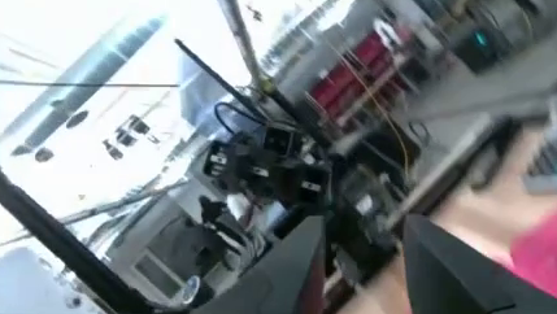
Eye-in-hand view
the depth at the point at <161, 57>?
Close to 3.992 m.
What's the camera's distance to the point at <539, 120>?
Close to 0.687 m.
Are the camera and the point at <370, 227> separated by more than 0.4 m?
Yes
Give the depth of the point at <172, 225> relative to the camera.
It's 3.984 m away.
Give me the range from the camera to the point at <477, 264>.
I'd say 0.073 m.
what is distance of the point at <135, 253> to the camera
3.942 m, roughly.
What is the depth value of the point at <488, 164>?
Its depth is about 0.704 m.
